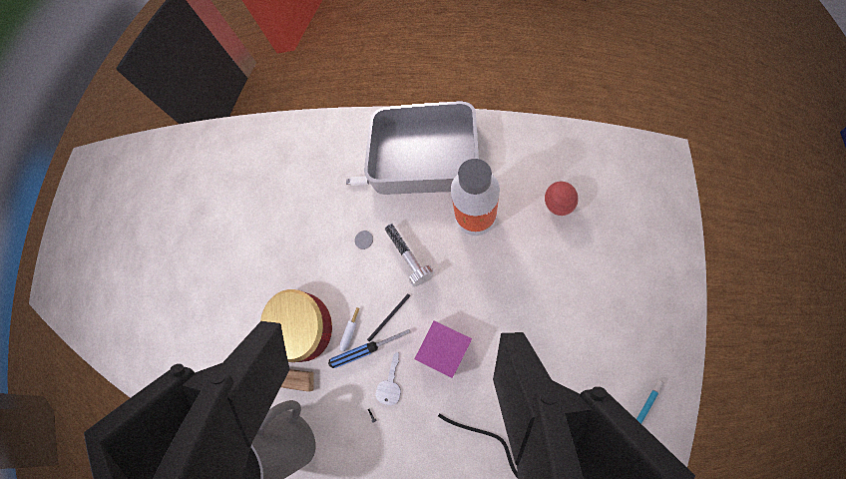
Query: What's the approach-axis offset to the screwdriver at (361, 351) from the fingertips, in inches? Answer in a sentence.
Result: Depth-wise, along the approach, the screwdriver at (361, 351) lies in front of the fingers by 8.2 inches.
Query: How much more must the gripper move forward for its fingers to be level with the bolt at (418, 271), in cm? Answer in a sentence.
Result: In the gripper's forward direction, the gap from the tips to the bolt at (418, 271) measures 23.5 centimeters.
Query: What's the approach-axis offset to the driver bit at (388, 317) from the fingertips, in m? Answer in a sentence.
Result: Measured along the approach axis, the fingertips are short of the driver bit at (388, 317) by 0.233 meters.
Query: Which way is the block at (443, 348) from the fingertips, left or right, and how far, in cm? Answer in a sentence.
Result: The lateral shift required before the jaws line up with the block at (443, 348) is 3.3 centimeters to the right.
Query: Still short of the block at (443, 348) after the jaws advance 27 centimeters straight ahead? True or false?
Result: False.
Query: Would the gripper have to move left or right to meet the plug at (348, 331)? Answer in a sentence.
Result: To grasp the plug at (348, 331), the jaws have to slide left.
